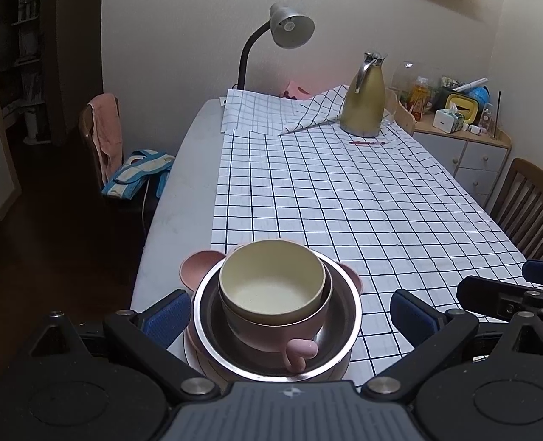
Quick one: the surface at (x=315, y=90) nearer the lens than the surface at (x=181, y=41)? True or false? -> false
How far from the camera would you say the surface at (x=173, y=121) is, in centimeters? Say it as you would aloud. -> one hundred thirty-three centimetres
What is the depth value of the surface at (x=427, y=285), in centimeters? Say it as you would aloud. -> fifty centimetres
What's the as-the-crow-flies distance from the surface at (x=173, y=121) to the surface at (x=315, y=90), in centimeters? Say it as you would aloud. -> sixty-five centimetres
